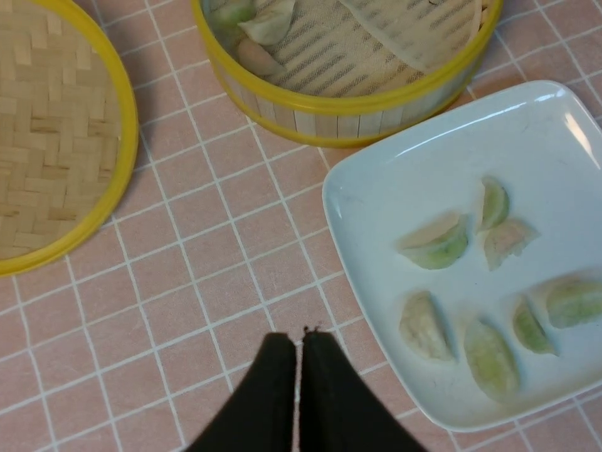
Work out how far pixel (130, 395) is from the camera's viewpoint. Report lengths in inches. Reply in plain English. Depth: 17.5 in.
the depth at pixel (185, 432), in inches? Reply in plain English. Roughly 17.1 in.
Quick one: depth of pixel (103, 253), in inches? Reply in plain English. It's about 19.0 in away.
